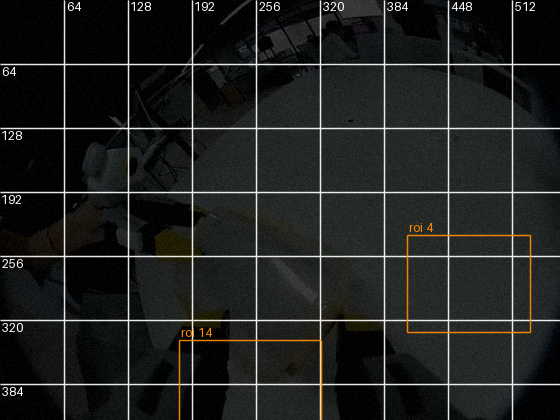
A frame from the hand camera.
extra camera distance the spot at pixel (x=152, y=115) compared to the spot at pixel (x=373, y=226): 352 millimeters
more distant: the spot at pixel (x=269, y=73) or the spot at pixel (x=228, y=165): the spot at pixel (x=269, y=73)
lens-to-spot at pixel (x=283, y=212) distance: 256 millimeters
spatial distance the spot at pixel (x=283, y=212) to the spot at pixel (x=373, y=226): 123 millimeters
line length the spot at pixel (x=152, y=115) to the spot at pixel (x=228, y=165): 544 millimeters
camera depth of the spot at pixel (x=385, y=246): 167 millimeters
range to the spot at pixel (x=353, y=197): 216 millimeters
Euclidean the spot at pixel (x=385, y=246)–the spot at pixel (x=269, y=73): 5343 millimeters
